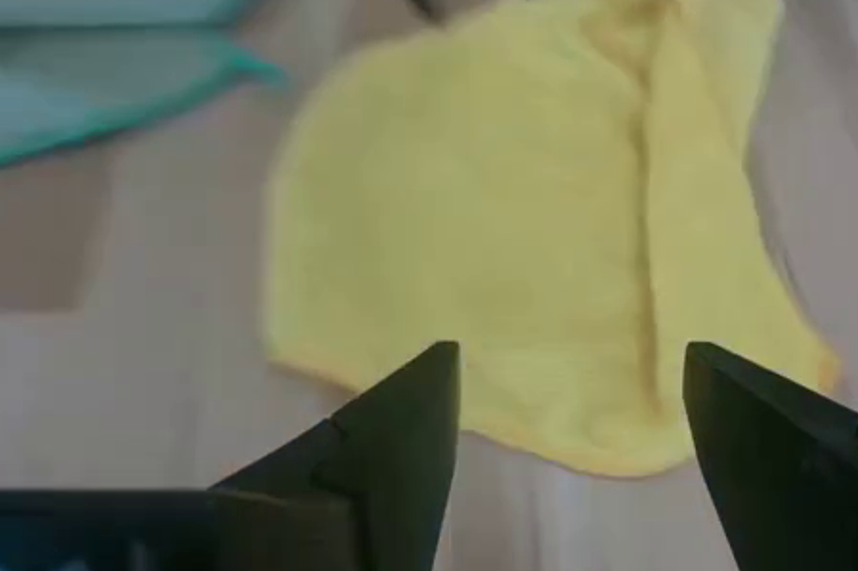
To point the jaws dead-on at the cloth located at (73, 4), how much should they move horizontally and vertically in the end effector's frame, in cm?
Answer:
20.6 to the left, 6.5 up
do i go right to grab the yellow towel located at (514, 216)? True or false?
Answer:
false
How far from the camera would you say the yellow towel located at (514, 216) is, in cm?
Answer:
28.0
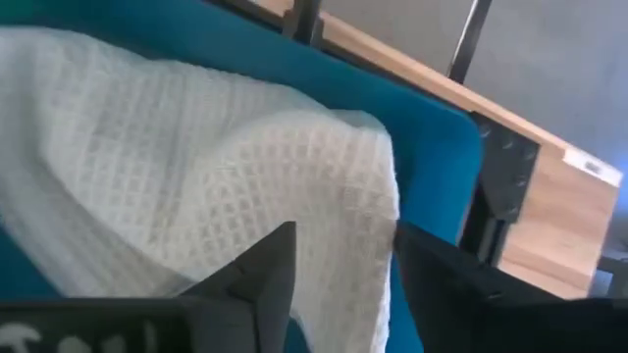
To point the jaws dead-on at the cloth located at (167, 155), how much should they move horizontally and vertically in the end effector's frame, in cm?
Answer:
8.1 to the left, 1.3 up
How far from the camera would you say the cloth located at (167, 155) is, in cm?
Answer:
15.1
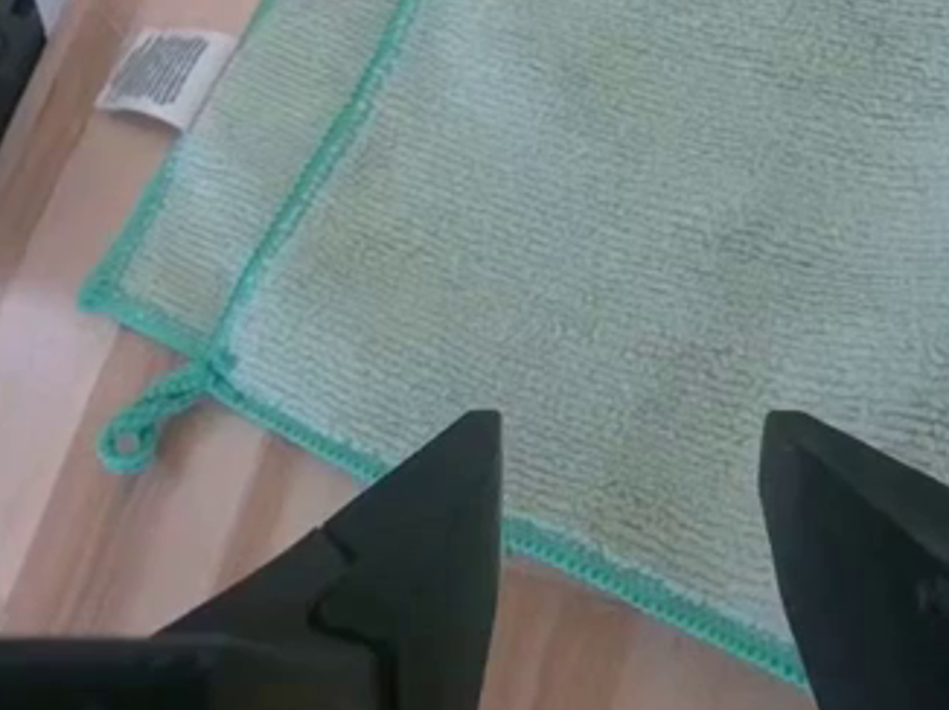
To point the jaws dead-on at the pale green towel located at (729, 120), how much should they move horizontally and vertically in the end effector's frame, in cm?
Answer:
2.7 to the right, 1.9 up
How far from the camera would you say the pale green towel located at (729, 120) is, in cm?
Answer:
19.0
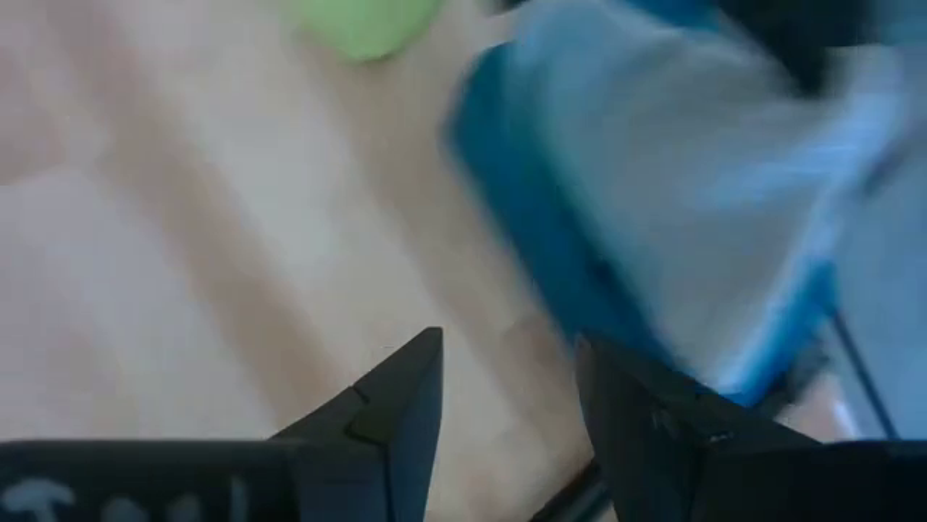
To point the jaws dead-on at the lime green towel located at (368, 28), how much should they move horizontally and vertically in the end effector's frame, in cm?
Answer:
7.0 to the left, 8.9 up
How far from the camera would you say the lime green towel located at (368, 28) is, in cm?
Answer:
28.7
